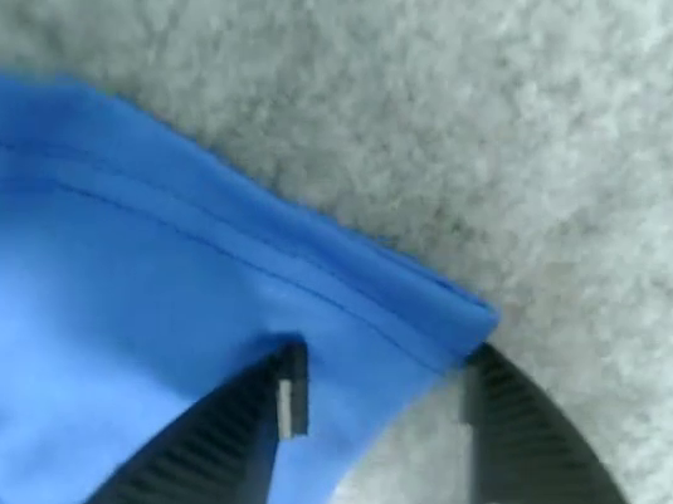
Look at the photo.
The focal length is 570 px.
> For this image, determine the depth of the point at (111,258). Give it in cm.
10.6 centimeters
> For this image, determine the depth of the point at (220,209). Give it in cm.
10.3 centimeters
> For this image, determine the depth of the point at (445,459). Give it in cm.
14.1 centimeters
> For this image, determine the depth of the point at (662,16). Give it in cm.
9.7 centimeters
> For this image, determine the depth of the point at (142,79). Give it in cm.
9.6 centimeters
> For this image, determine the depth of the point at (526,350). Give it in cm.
12.7 centimeters
